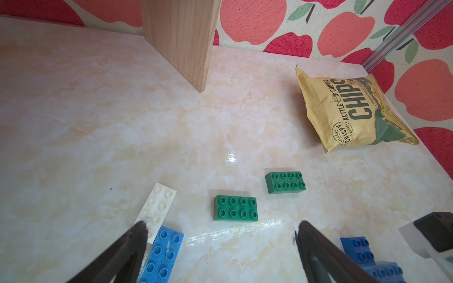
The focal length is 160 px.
To start with the leftmost of the two items in the image, which should the arm pick up, the green lego brick located at (233, 208) or the blue brick located at (158, 268)?
[A] the green lego brick
[B] the blue brick
[B]
From the camera's view, to sweep the blue brick located at (158, 268) away from the gripper, do you sweep to the left?
[A] no
[B] yes
[B]
